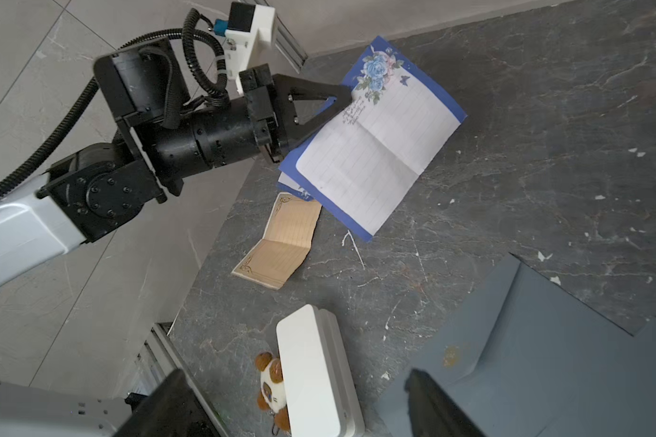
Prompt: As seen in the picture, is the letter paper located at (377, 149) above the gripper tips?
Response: Yes.

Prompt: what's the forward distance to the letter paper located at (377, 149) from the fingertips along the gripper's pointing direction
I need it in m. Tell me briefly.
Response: 0.244 metres more.

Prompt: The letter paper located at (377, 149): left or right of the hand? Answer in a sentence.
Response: I'd say right.

